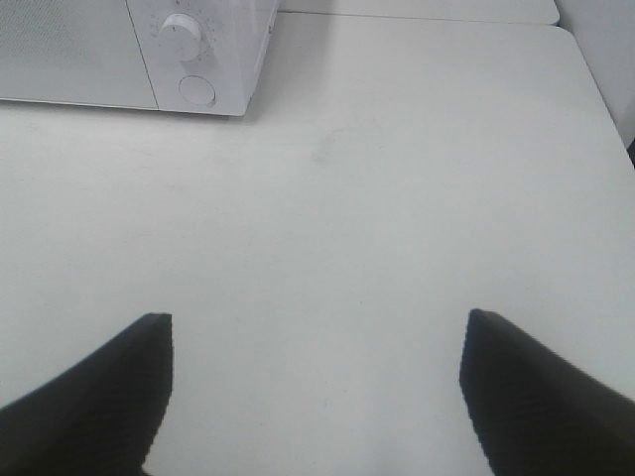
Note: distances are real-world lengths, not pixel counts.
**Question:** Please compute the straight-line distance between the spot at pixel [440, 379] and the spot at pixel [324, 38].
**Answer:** 43.9 cm.

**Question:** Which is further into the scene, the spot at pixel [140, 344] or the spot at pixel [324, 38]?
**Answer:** The spot at pixel [324, 38].

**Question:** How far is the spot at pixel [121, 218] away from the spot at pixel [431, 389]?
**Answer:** 28.9 cm.

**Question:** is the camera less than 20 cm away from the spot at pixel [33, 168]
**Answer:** No.

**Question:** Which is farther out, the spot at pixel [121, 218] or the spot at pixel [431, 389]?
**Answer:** The spot at pixel [121, 218].

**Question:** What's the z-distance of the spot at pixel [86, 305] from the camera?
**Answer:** 37.6 cm.

